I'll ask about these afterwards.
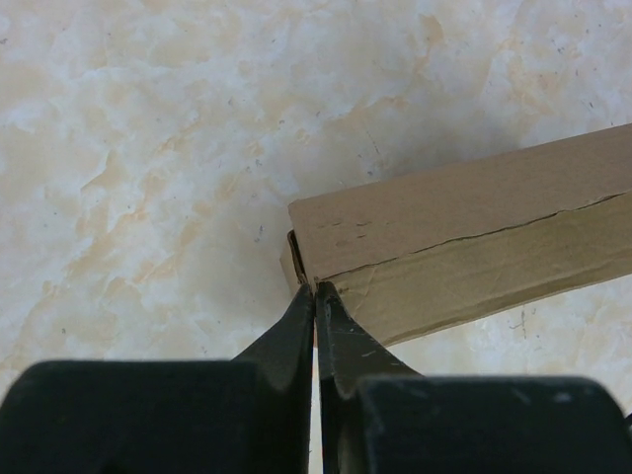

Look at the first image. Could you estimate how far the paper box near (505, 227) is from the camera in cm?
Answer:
It's roughly 13.7 cm from the lens.
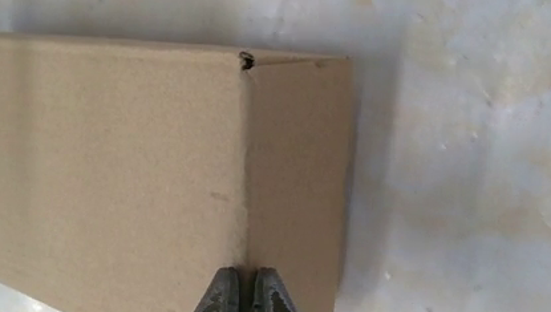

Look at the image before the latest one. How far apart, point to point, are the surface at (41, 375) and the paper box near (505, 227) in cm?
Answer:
Best guess: 13.4 cm.
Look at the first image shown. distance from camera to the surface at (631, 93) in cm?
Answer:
Depth: 28.1 cm.
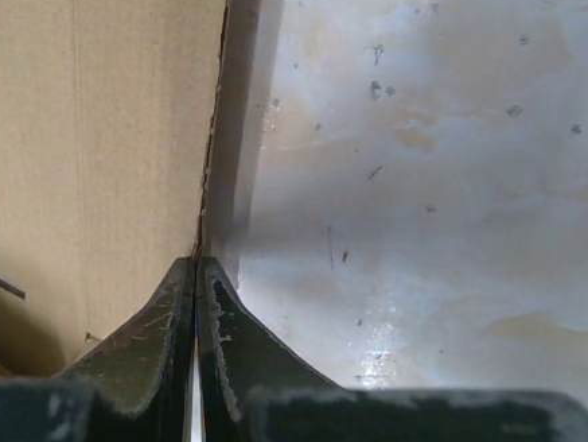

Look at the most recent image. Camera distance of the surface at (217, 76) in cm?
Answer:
12.7 cm from the camera.
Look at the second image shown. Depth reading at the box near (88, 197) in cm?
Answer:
Roughly 17.5 cm from the viewpoint.
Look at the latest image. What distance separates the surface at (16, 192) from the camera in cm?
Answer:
The depth is 17.9 cm.
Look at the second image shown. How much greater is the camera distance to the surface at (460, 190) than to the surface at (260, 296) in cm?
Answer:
The surface at (460, 190) is 5.7 cm farther back.
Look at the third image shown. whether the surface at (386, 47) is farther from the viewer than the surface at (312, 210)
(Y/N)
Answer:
N
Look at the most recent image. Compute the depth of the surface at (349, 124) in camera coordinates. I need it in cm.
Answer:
Close to 12.2 cm.
